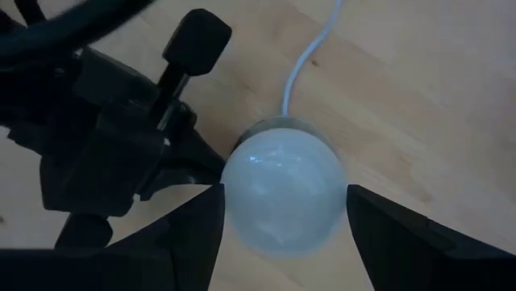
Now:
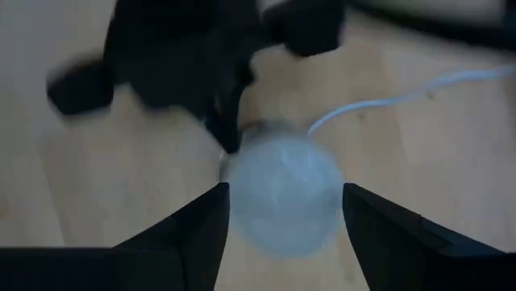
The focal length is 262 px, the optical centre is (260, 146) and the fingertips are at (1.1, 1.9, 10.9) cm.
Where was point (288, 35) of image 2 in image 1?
[183, 63]
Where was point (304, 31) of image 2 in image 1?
[190, 51]
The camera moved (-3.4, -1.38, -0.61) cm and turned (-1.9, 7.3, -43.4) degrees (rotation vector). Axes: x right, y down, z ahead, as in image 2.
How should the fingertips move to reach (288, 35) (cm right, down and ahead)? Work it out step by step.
In image 1: (183, 63)
Lens distortion: small
With the camera's turn undone = (183, 63) rotated by (1.9, -7.3, 43.4) degrees = (234, 8)
Parallax in x = 234 − 288 = -54 px
Pixels from centre = 234 − 260 = -26 px
Depth = (focal length × move right − pixels from centre × move ahead) / parallax = (262 × (-3.4) − (-26) × (-0.61)) / (-54) = (-890.8 − 15.86) / (-54) = -906.66 / (-54) = 16.8 cm
Right of the camera = (x − centre x) × depth / focal length = (288 − 260) × 16.8 / 262 = 1.8 cm
Down from the camera = (y − centre y) × depth / focal length = (35 − 146) × 16.8 / 262 = -7.1 cm
From the fingertips = (right, down, depth) − fingertips = (1.8, -7.1, 16.8) − (1.1, 1.9, 10.9) = (0.7, -9.0, 5.9) cm
Between the fingers? no
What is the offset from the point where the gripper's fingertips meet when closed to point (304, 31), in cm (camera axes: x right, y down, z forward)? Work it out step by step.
In image 1: (190, 51)
Lens distortion: small
With the camera's turn undone = (190, 51) rotated by (1.9, -7.3, 43.4) degrees = (247, 4)
Parallax in x = 247 − 304 = -57 px
Pixels from centre = 247 − 260 = -13 px
Depth = (focal length × move right − pixels from centre × move ahead) / parallax = (262 × (-3.4) − (-13) × (-0.61)) / (-57) = (-890.8 − 7.93) / (-57) = -898.73 / (-57) = 15.8 cm
Right of the camera = (x − centre x) × depth / focal length = (304 − 260) × 15.8 / 262 = 2.7 cm
Down from the camera = (y − centre y) × depth / focal length = (31 − 146) × 15.8 / 262 = -6.9 cm
From the fingertips = (right, down, depth) − fingertips = (2.7, -6.9, 15.8) − (1.1, 1.9, 10.9) = (1.6, -8.8, 4.9) cm
Between the fingers? no
